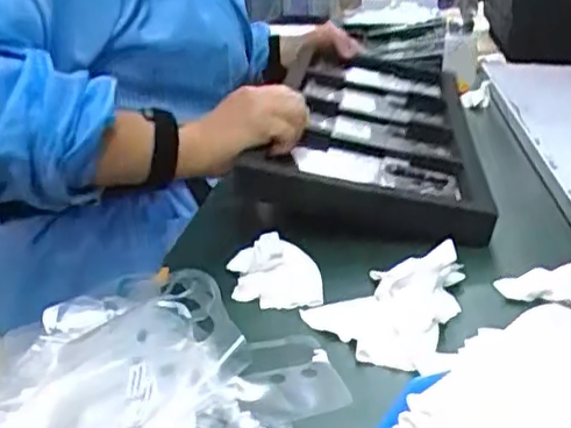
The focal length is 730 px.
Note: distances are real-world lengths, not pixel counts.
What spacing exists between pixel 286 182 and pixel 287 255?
8.2 centimetres

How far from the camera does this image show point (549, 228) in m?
0.612

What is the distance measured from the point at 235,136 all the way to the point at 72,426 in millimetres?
348

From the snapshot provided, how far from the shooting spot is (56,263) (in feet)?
2.744

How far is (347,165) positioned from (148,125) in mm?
223

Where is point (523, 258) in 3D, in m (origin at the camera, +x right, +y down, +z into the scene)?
(0.195, 0.037, 0.593)

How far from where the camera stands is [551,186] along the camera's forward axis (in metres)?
0.670

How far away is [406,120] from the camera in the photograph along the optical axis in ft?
2.798

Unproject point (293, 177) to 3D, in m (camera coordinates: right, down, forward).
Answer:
(0.007, -0.032, 0.629)

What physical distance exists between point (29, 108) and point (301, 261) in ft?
0.792

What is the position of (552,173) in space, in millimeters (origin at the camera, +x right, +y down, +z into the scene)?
(256, -38, 693)

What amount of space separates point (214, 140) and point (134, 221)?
145mm

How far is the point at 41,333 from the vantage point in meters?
0.447

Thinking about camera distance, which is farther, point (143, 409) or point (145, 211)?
point (145, 211)

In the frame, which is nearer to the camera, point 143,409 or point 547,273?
point 143,409

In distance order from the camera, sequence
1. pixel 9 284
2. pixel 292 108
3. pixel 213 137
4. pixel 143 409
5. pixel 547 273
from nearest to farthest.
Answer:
pixel 143 409, pixel 547 273, pixel 213 137, pixel 292 108, pixel 9 284

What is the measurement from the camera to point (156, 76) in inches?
30.35

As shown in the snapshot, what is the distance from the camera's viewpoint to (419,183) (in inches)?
27.20

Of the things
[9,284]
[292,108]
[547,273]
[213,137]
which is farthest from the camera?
[9,284]

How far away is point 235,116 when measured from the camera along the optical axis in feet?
2.064

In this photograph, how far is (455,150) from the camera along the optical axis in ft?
2.590

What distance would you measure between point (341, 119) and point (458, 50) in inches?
15.42
